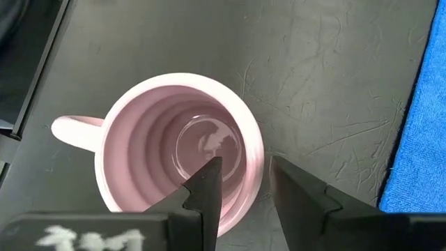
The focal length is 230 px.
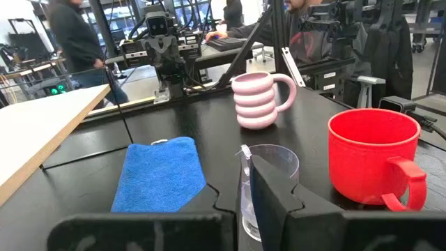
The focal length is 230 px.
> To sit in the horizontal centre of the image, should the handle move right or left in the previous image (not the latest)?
Right
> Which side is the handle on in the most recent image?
Right
